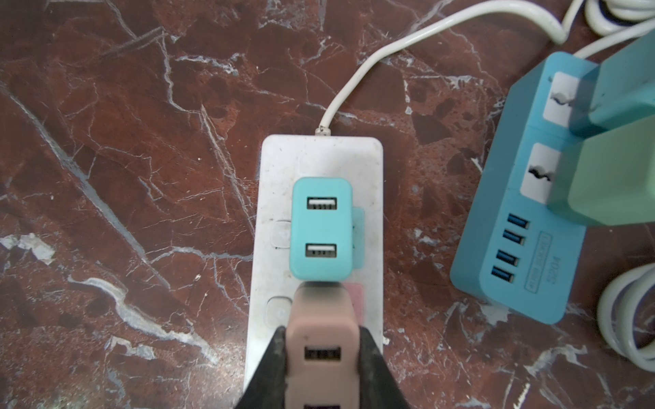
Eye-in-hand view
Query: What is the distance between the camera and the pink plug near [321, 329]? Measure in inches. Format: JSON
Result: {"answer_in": 3.1}
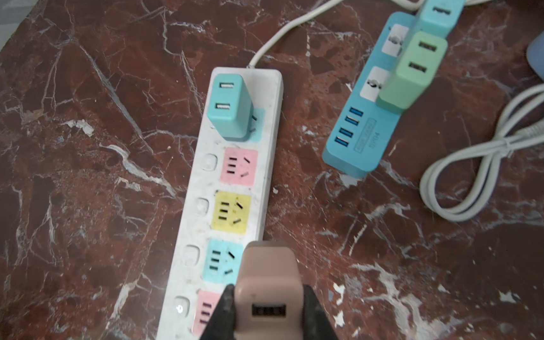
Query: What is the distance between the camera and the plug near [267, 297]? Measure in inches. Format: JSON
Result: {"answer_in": 3.1}
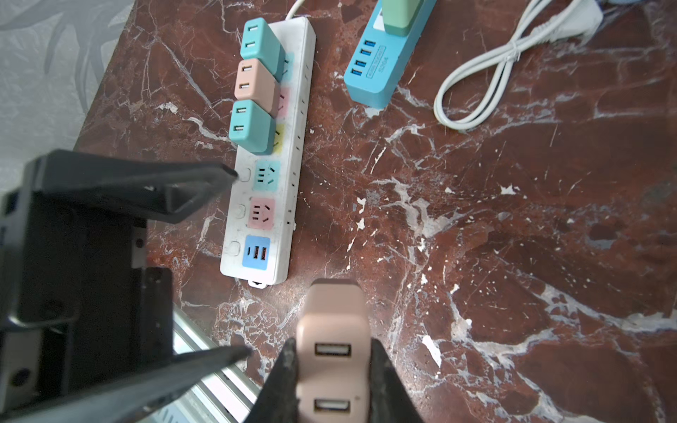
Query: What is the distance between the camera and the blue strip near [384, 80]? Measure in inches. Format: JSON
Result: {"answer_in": 9.7}
